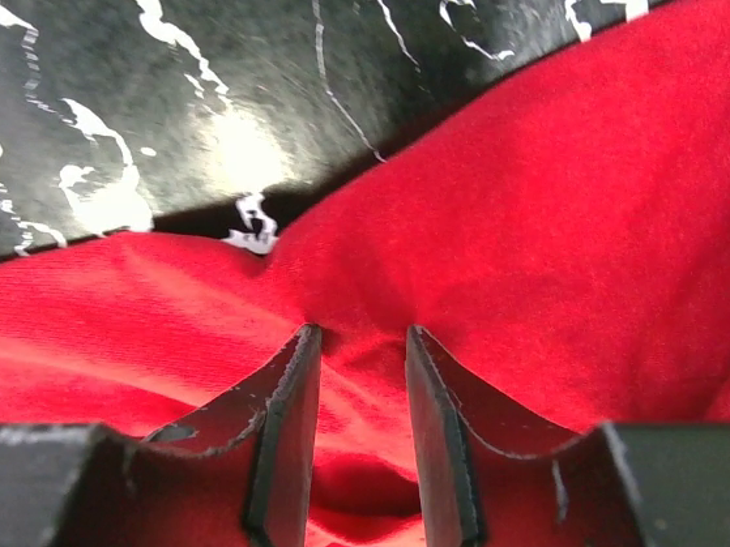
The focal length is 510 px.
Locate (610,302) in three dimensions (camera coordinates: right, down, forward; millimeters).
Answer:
(74, 9, 152)

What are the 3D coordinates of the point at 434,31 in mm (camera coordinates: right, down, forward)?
(18, -64, 135)

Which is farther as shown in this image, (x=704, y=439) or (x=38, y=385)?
(x=38, y=385)

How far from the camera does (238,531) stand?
6.1cm

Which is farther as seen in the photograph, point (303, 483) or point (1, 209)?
point (1, 209)

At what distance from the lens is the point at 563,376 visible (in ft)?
0.535

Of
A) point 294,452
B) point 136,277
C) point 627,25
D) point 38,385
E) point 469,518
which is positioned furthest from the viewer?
point 38,385

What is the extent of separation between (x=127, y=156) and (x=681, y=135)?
0.522ft

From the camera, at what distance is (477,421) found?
8.0 cm

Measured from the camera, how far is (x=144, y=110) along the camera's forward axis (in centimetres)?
15.1

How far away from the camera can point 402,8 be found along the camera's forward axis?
0.132 metres

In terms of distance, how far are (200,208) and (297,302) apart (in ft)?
0.150

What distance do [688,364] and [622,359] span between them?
2.0cm

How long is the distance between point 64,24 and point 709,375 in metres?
0.216

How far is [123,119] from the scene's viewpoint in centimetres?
15.3

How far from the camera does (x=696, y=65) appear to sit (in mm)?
126

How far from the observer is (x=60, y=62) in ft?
0.477

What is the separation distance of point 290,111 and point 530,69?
6.7cm

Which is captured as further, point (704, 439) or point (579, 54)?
point (579, 54)

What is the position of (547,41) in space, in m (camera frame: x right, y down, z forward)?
(0.048, -0.061, 0.133)

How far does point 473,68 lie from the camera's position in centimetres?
13.8

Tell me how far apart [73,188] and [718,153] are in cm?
19.1

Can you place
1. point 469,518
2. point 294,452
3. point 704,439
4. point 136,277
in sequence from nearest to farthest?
point 704,439
point 469,518
point 294,452
point 136,277
